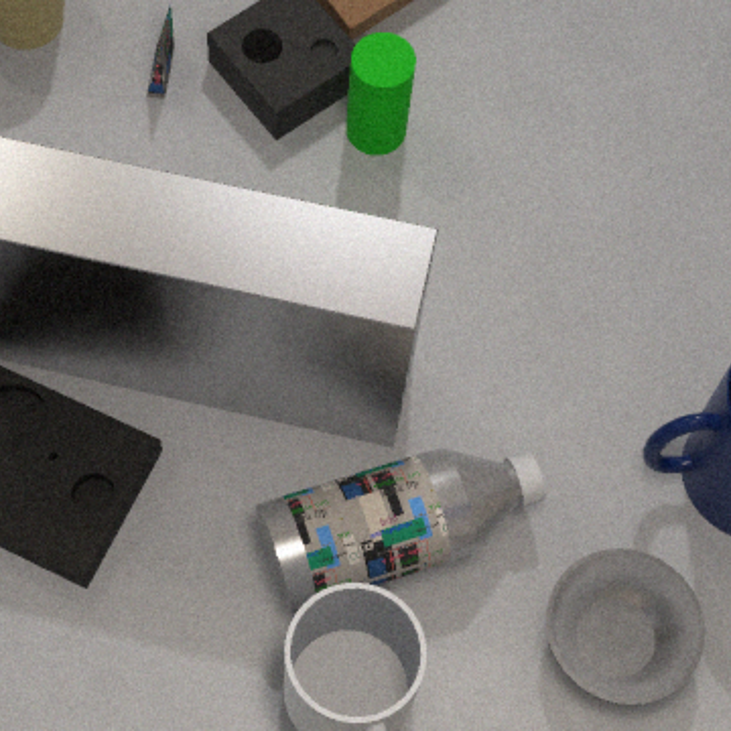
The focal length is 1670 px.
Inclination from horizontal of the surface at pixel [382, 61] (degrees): 0
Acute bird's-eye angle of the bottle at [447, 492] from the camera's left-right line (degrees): 19
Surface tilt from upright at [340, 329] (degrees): 0
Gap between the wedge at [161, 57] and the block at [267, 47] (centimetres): 2.4
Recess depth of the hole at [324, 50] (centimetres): 0.4
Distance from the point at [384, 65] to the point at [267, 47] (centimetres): 11.6
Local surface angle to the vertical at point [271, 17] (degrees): 90
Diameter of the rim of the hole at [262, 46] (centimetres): 2.7
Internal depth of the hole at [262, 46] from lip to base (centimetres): 3.2
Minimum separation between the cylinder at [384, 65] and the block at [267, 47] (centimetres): 1.2
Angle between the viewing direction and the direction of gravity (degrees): 23
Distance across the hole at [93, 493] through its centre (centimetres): 2.6
